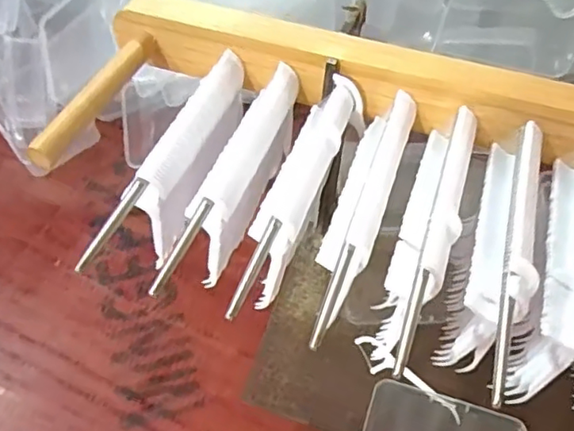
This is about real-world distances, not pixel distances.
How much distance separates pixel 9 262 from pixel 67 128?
7.64 inches

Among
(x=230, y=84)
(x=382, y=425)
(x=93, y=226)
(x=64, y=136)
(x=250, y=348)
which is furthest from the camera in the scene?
(x=93, y=226)

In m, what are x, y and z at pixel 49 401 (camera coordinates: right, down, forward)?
(-0.141, 0.110, 0.346)

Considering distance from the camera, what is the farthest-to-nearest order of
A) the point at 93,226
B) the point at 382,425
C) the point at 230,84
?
the point at 93,226
the point at 382,425
the point at 230,84

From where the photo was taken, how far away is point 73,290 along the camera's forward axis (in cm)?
37.9

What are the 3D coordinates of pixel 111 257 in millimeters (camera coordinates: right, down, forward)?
(-116, 28, 385)

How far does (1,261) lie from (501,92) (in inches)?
12.97

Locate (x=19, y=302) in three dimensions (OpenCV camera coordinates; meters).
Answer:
(-0.173, 0.056, 0.377)

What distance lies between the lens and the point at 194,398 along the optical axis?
34.3 cm

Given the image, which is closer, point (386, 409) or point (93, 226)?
point (386, 409)

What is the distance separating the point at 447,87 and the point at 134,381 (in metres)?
0.24

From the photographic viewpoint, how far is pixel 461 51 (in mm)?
384

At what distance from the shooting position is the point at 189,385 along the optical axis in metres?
0.35

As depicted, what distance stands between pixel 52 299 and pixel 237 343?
4.92 inches

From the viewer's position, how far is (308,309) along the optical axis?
0.36 m

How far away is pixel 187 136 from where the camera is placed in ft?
0.79

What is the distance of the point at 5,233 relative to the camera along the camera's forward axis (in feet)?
1.32

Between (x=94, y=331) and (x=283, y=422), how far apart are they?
0.435 feet

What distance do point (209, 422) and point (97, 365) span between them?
78 millimetres

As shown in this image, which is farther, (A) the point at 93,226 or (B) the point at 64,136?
(A) the point at 93,226

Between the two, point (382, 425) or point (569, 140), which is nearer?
point (569, 140)

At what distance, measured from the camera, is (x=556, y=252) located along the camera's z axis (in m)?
0.23

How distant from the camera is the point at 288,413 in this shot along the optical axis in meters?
0.33
